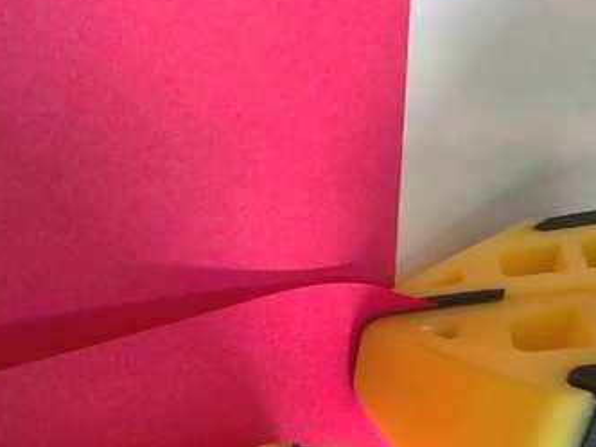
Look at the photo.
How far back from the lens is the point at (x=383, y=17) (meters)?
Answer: 0.118 meters
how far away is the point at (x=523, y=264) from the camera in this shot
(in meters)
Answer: 0.126 meters
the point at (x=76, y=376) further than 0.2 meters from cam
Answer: No
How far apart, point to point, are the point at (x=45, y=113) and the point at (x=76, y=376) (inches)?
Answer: 1.2 inches
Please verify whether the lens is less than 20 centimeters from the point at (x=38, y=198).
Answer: Yes
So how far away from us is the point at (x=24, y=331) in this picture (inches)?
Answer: 3.2 inches
